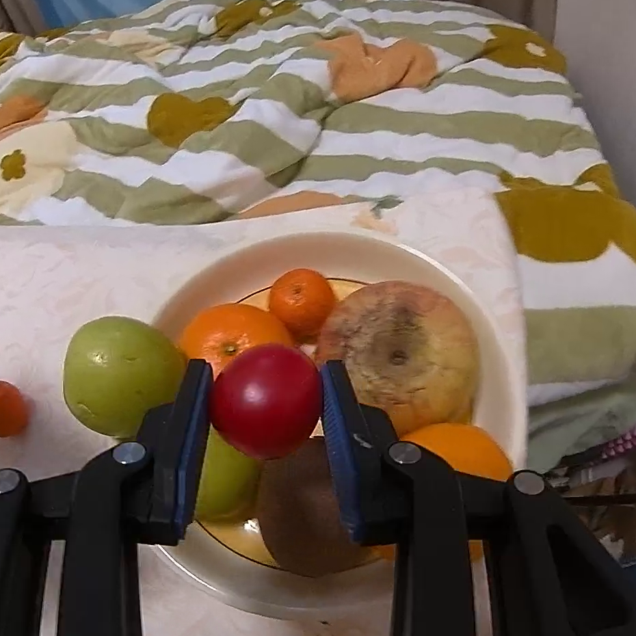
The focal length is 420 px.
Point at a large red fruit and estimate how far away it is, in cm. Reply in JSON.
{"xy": [267, 394], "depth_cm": 10.3}
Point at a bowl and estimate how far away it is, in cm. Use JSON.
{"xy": [248, 580], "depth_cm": 14.7}
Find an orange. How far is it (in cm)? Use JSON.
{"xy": [221, 330], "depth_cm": 19.0}
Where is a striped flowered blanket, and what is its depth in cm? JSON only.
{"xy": [210, 104], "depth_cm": 66.8}
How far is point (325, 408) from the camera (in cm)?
10.3
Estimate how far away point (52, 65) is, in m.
0.774
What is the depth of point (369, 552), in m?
0.143
